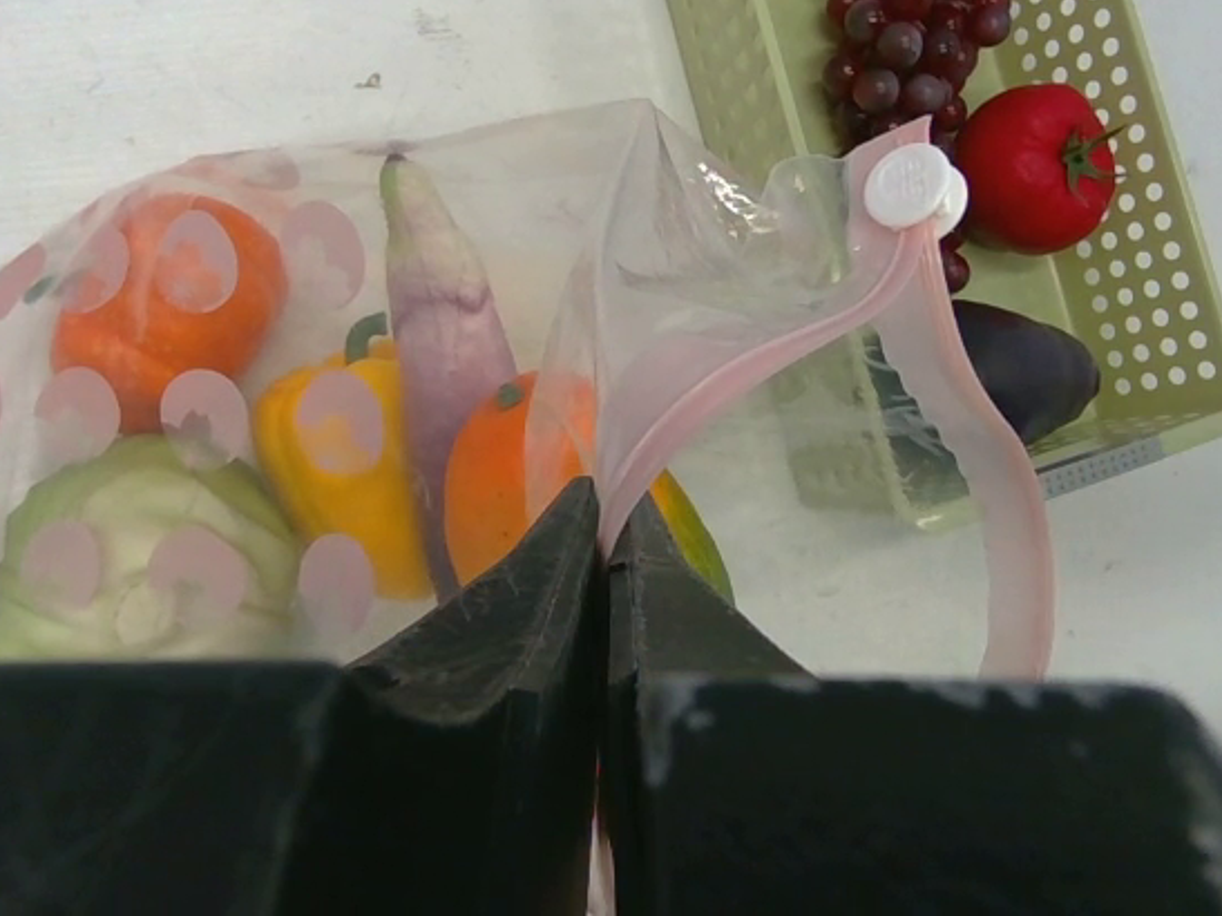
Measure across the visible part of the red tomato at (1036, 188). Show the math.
Real span ≈ 7.8 cm
Edge pixels: (1036, 86), (1036, 253)
Span in pixels = 253 − 86 = 167 px
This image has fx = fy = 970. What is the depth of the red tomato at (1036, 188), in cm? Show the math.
Distance from the camera = focal length × real span / span in pixels = 970 × 7.8 / 167 = 45.3 cm
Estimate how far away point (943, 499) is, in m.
0.376
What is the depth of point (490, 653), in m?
0.082
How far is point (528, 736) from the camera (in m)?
0.066
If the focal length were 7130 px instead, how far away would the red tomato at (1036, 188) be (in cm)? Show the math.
Distance from the camera = focal length × real span / span in pixels = 7130 × 7.8 / 167 = 333.0 cm
